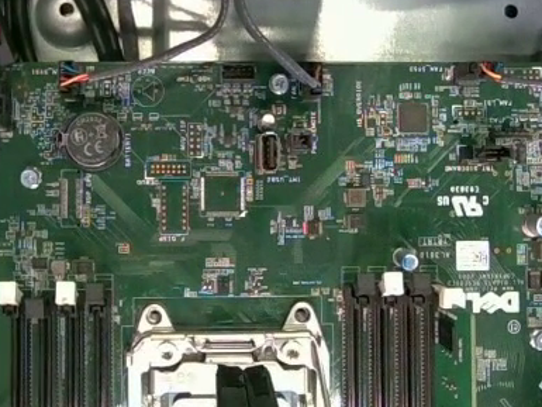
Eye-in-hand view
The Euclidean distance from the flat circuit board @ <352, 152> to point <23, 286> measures 135 millimetres.
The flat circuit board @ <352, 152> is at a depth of 218 millimetres.
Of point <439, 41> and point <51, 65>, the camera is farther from point <439, 41>.
